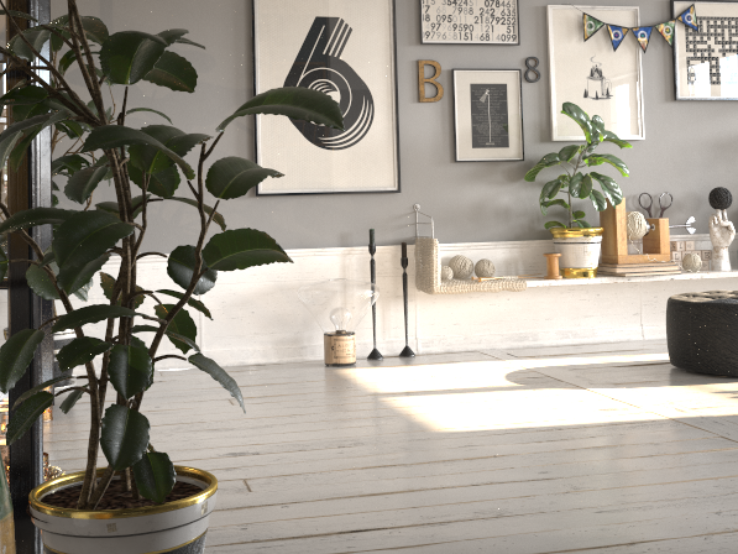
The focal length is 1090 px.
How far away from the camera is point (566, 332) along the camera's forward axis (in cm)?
635

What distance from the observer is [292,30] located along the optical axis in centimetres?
583

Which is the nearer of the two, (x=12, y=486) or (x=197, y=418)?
(x=12, y=486)

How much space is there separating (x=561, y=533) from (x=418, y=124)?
3.58m

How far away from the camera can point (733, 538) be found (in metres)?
2.75

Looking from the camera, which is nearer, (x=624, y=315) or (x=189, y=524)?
(x=189, y=524)

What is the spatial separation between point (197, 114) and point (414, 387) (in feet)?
6.25

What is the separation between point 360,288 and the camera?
5.57 meters

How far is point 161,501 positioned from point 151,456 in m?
0.08

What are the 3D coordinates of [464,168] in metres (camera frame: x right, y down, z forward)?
(0.54, -0.61, 6.15)

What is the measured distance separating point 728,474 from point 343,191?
3051 mm

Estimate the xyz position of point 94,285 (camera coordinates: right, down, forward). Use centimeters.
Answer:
(-142, 4, 567)

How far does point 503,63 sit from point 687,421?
2.72 m

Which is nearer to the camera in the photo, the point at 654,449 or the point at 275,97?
the point at 275,97

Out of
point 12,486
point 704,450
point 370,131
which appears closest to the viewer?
point 12,486

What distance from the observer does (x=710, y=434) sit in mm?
3896

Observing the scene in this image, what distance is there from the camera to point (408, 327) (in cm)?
612

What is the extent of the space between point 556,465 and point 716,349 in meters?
1.84

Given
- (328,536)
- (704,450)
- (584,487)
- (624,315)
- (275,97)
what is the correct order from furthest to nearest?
(624,315), (704,450), (584,487), (328,536), (275,97)

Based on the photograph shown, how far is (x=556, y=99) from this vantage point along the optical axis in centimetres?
625

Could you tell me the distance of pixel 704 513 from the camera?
295 cm

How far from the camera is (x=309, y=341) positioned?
235 inches

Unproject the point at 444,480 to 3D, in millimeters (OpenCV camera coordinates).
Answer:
(224, 598, 3366)
